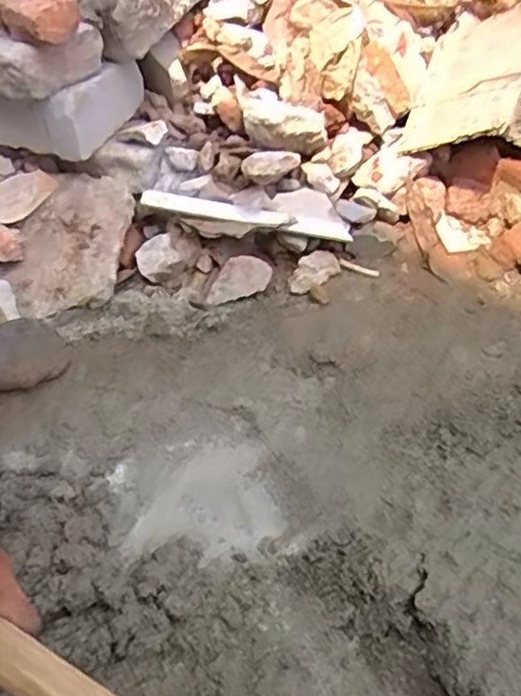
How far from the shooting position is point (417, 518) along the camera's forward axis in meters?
0.823

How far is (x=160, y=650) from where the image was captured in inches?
29.79

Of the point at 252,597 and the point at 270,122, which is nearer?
the point at 252,597

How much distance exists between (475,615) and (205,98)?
824mm

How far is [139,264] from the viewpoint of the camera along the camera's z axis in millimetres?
1010

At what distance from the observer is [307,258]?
1015 mm

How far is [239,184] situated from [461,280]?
0.396m

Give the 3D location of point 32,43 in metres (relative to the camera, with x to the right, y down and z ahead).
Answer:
(-0.291, -0.388, 0.822)

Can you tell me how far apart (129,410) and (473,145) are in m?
0.719

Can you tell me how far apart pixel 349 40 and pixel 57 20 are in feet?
1.444

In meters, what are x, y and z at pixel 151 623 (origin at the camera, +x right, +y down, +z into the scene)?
(-0.129, 0.326, 0.767)

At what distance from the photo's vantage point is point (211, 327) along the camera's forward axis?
3.183ft

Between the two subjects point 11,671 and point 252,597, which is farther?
point 252,597

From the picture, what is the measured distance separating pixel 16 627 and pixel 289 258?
2.337ft

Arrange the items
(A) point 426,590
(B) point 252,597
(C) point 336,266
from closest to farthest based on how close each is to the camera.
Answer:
(A) point 426,590, (B) point 252,597, (C) point 336,266

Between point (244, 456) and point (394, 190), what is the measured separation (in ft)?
1.643

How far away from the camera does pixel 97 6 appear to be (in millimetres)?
862

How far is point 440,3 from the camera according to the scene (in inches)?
42.16

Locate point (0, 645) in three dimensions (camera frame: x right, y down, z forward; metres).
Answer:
(-0.166, 0.189, 0.415)

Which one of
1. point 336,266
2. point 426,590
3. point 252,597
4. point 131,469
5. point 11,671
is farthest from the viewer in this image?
point 336,266

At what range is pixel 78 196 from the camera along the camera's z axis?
98.4 cm

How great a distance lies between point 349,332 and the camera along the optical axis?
98.6 centimetres

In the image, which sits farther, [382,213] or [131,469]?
[382,213]
